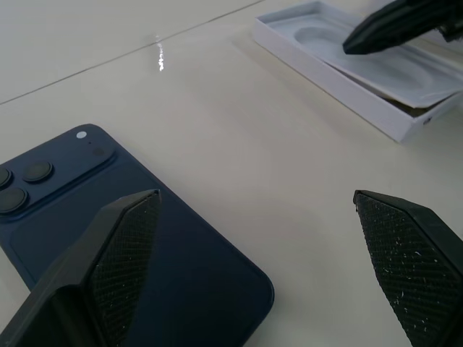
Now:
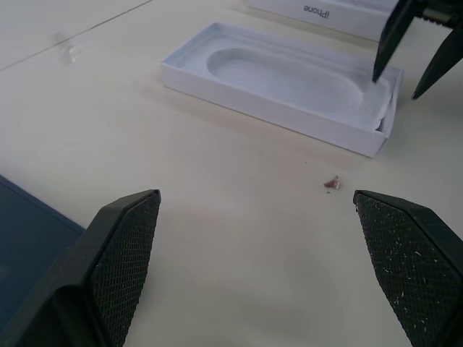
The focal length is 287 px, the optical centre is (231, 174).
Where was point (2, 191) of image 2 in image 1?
[133, 173]
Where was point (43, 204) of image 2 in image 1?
[169, 192]
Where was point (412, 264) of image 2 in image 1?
on the gripper
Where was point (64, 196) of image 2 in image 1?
[184, 188]
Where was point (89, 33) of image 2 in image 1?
[203, 25]
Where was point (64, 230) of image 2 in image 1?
[190, 224]
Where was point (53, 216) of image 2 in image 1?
[179, 207]
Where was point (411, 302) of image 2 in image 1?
on the gripper
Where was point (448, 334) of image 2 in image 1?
on the gripper
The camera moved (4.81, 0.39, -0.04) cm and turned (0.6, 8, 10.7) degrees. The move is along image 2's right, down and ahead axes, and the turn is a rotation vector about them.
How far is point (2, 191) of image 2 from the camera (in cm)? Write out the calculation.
Match in image 1: (133, 173)
Lens distortion: too large to triangulate
Depth ≈ 15.3 cm
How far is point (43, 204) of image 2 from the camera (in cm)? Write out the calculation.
Match in image 1: (169, 192)
Lens distortion: small
With the camera's turn undone = (169, 192) rotated by (-0.6, -8, -10.7) degrees = (131, 211)
Parallax in x = 131 - 43 = 88 px
Pixels from centre = 131 - 231 = -100 px
Depth = (focal length × move right - pixels from centre × move ahead) / parallax = (287 × 4.81 - (-100) × (-0.04)) / 88 = (1380.47 - 4) / 88 = 1376.47 / 88 = 15.6 cm
